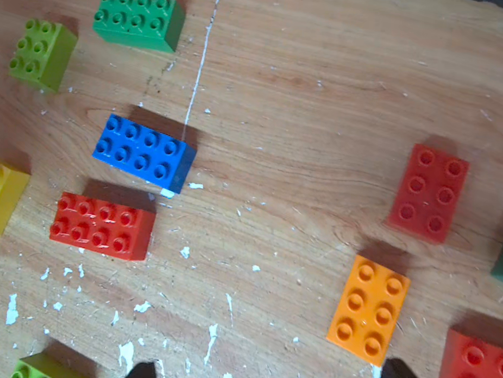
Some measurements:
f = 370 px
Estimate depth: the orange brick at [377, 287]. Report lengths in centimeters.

Its depth is about 20.5 centimeters.

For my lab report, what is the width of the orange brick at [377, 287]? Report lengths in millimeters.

Probably around 31 millimeters.

